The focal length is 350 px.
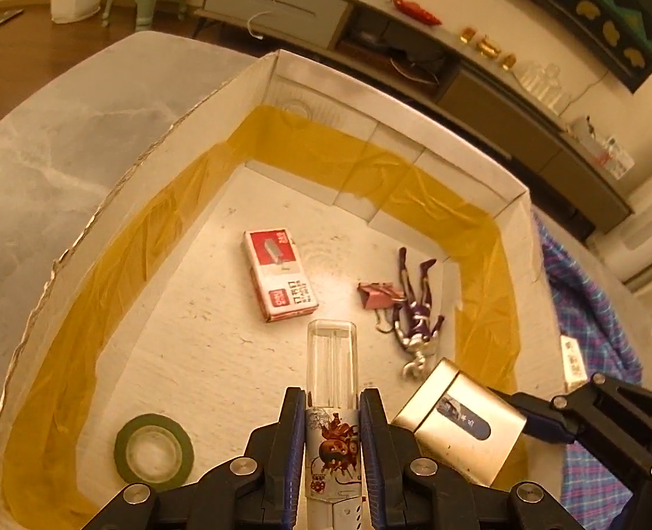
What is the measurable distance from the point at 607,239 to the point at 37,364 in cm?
217.0

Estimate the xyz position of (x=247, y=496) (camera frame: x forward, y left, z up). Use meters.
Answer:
(0.067, 0.019, -0.053)

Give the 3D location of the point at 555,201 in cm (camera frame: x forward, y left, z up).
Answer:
(164.6, -127.2, 39.4)

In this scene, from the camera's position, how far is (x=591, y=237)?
1578 mm

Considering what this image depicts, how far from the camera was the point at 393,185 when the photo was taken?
28.6 centimetres

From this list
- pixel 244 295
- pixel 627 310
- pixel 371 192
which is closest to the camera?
pixel 244 295

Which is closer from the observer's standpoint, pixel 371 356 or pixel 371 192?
pixel 371 356

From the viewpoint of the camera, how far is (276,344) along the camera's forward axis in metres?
0.232

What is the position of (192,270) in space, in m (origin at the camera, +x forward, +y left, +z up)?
(0.239, 0.095, -0.002)

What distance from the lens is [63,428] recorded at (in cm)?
11.6

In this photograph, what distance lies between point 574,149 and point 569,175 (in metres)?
0.129

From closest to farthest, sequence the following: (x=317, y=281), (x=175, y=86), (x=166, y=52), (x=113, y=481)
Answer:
1. (x=113, y=481)
2. (x=317, y=281)
3. (x=175, y=86)
4. (x=166, y=52)

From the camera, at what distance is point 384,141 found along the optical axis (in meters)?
0.257

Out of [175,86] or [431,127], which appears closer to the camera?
[431,127]

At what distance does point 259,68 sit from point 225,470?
0.225m

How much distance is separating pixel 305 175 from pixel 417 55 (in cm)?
152.7

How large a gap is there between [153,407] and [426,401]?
0.156 m

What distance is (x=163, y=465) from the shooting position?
16.1 cm

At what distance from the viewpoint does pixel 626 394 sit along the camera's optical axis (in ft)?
0.379

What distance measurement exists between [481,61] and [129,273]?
5.049 feet

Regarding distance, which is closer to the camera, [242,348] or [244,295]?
[242,348]

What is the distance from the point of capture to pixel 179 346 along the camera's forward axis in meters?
0.207

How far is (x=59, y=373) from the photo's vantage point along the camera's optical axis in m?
0.108
